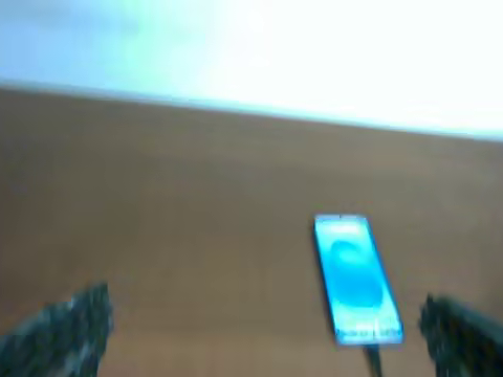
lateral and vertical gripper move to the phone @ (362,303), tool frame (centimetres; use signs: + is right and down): (9.6, 19.9)
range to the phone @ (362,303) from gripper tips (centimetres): 30.1
